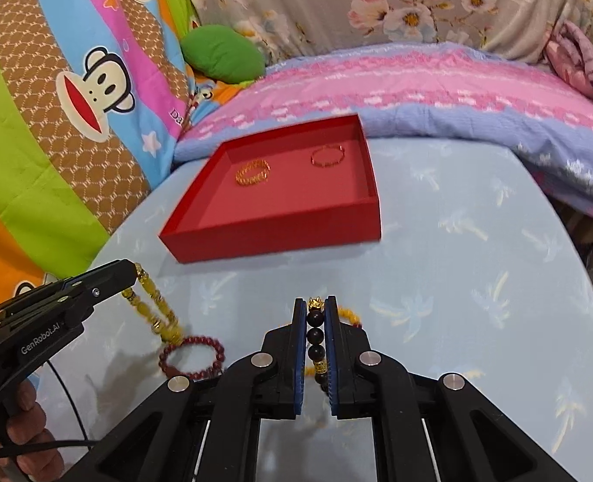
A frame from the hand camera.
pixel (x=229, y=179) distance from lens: 43 cm
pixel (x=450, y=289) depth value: 20 cm
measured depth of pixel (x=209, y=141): 53 cm
